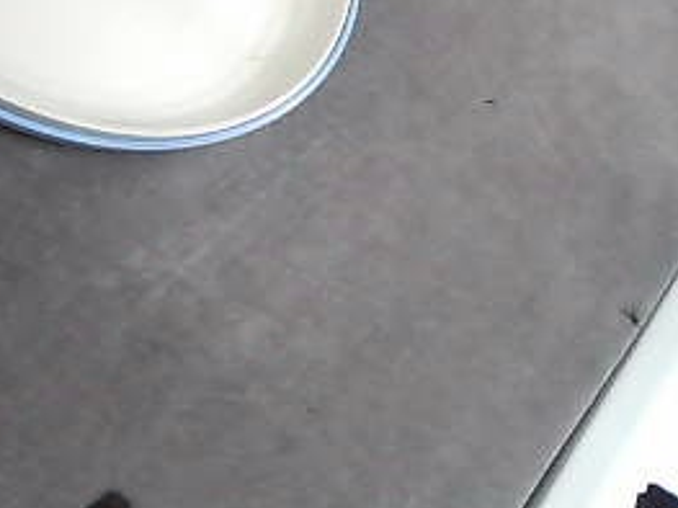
- Tell me how far into the scene the spot at pixel (542,230) sits, measured from the camera. Measure in cm. Just the number.
= 47.1
- Work out how far the spot at pixel (271,411) is from the spot at pixel (542,230). Measure in cm. Just the number.
= 14.6
- How far back from the spot at pixel (199,444) is the spot at pixel (619,73) along the optical axis (cm)? Just the number.
= 15.0
- Would you say the spot at pixel (480,212) sits under 19 cm away from the camera?
= nope
- whats closer to the camera the spot at pixel (581,251) or the spot at pixel (271,411)
= spot at pixel (271,411)
